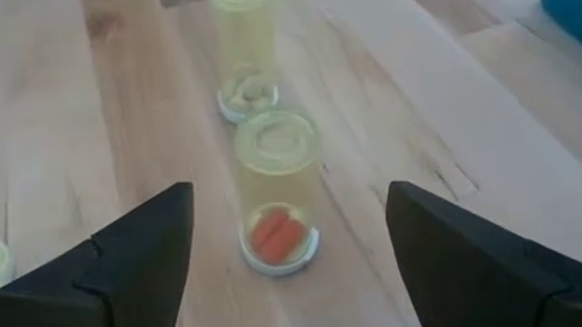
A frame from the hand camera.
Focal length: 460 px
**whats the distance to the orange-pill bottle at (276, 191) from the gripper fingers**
0.6in in a straight line.

